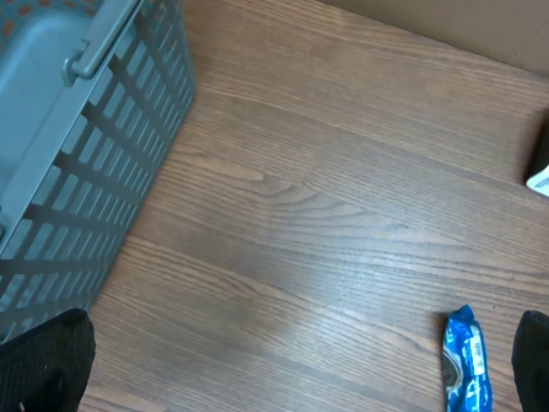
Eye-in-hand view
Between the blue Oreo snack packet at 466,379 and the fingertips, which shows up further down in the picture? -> The blue Oreo snack packet at 466,379
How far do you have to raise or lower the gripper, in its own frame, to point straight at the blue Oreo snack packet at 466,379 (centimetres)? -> 29.6 centimetres down
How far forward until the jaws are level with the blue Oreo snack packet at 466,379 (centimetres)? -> 22.4 centimetres
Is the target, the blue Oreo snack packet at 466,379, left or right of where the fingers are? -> Right
